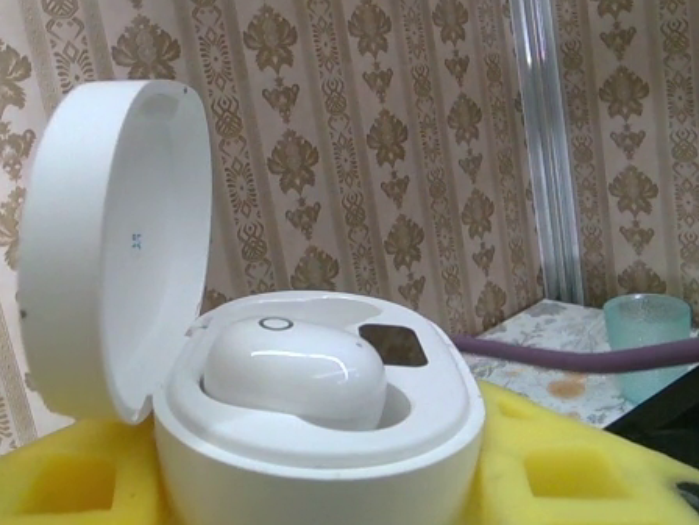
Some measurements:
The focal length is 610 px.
Q: distance between the seated earbud at (294, 377) and the open charging case at (306, 463) (cm)?
1.0
Along the viewing direction, how far away is the seated earbud (cm)?
6.4
how long is the seated earbud actually, not in the image
Use cm.
2.0
